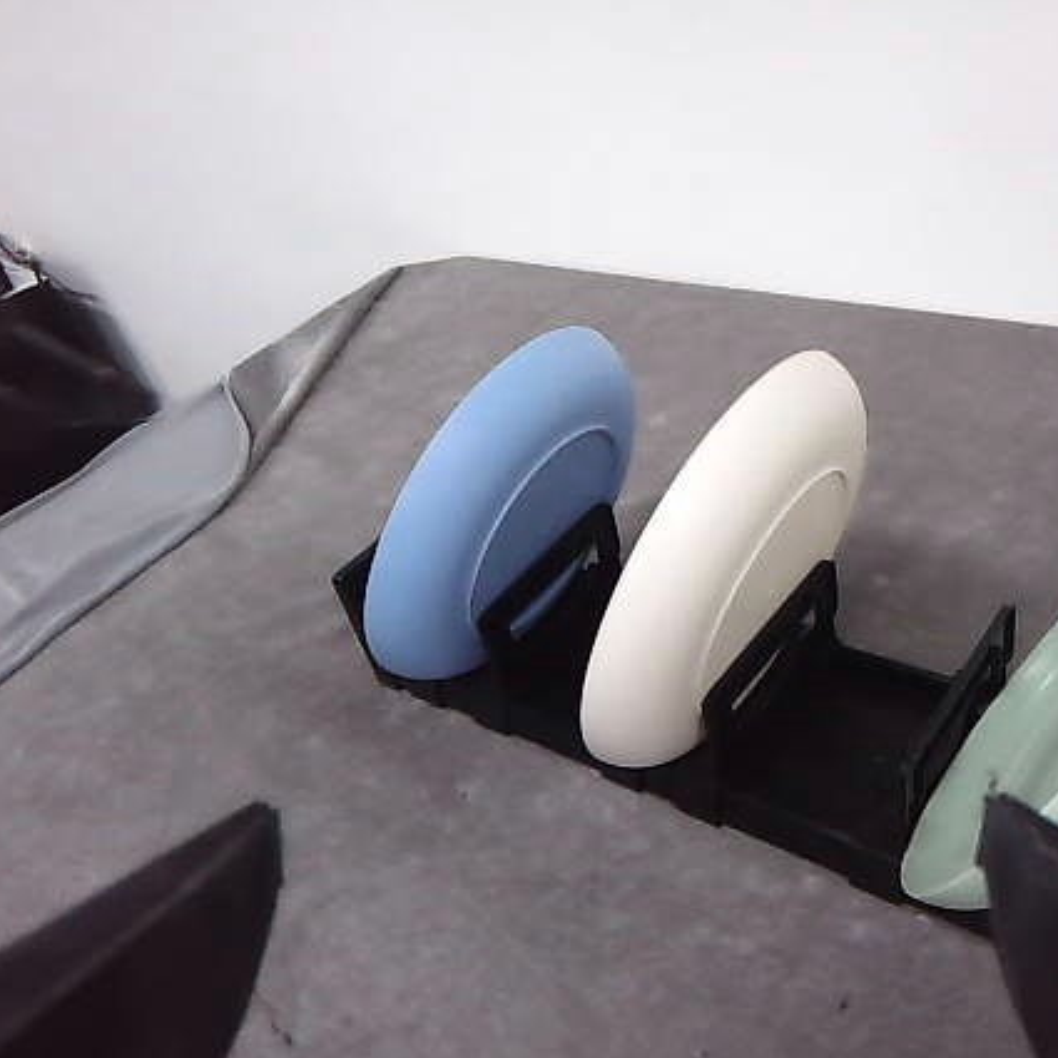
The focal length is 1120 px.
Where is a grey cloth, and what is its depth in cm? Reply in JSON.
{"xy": [38, 593], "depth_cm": 78.9}
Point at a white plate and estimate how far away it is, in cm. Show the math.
Pixel: (733, 556)
Endpoints: (598, 760), (848, 373)
Size in the image = √((848 − 598)² + (760 − 373)²) = 461 px
True size ≈ 19.3 cm
Distance from the camera = focal length × true size ÷ size in the image = 1120 × 19.3 ÷ 461 = 46.9 cm
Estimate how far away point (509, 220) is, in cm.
108.0
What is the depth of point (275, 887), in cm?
12.4
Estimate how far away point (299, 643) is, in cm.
69.1
